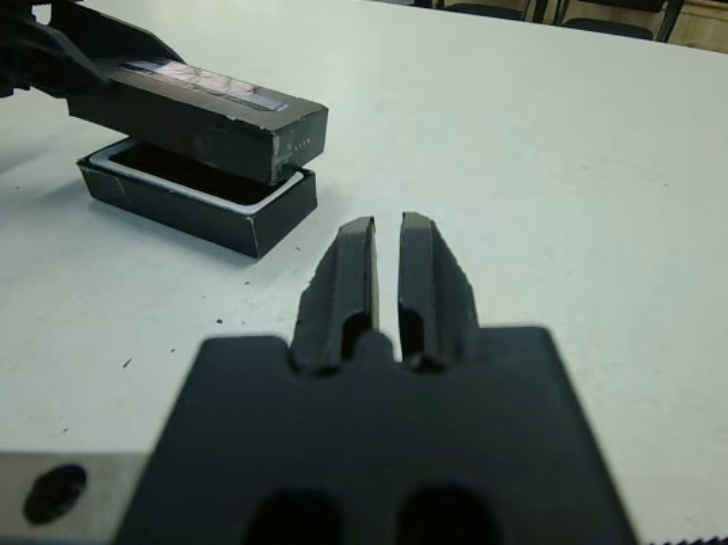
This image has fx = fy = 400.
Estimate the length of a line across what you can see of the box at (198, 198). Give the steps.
Physical span ≈ 11.0 cm
Edges: (84, 178), (303, 217)
Span in pixels = sqrt((303 - 84)^2 + (217 - 178)^2) = 222 px
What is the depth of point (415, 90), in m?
0.34
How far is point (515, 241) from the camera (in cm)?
19.3
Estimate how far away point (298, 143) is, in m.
0.19
